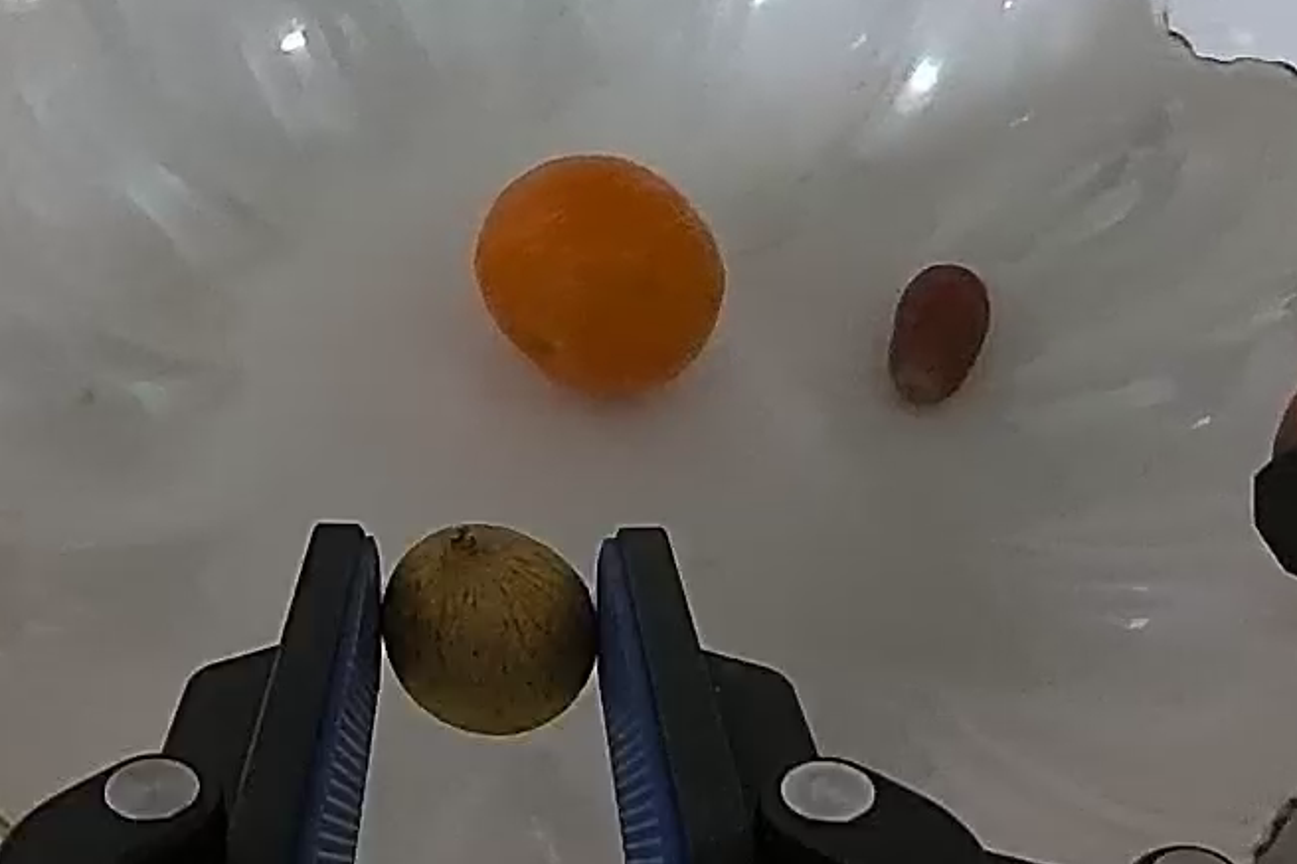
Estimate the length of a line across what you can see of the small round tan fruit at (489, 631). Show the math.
Physical size ≈ 2.1 cm
Opposite edges: (489, 526), (489, 734)
Size in pixels = 734 - 526 = 208 px
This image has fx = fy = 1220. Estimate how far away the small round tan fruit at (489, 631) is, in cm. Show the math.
Depth = focal length × physical size / size in pixels = 1220 × 2.1 / 208 = 12.3 cm
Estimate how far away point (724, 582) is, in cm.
21.1
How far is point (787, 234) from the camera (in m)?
0.26
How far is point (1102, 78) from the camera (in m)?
0.24
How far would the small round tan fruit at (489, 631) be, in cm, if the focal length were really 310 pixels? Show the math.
Depth = focal length × physical size / size in pixels = 310 × 2.1 / 208 = 3.1 cm
